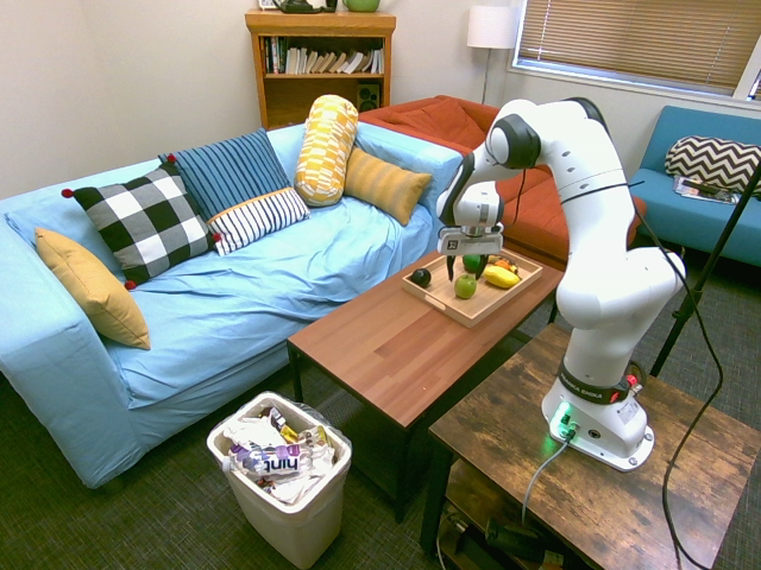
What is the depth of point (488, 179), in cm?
111.5
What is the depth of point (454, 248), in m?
1.424
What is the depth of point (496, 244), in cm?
144.1
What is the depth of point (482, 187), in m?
1.288
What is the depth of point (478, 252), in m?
1.445
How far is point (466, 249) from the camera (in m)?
1.433
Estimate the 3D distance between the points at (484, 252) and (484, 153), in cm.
42.0
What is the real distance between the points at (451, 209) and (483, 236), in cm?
23.0
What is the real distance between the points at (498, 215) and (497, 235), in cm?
17.1
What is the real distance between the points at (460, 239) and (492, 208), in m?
0.186
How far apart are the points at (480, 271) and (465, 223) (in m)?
0.266
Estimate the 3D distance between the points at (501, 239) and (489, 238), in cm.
3.6
